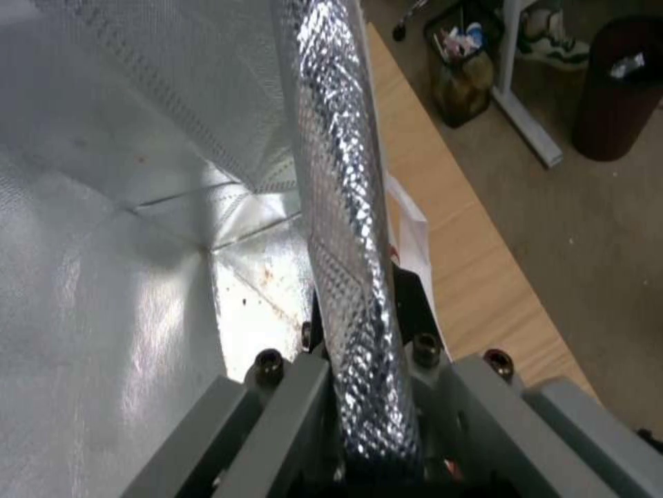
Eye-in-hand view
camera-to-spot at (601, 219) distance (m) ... 1.034
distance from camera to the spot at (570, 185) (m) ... 1.105
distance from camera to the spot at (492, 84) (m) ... 1.285
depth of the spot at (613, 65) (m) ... 1.023
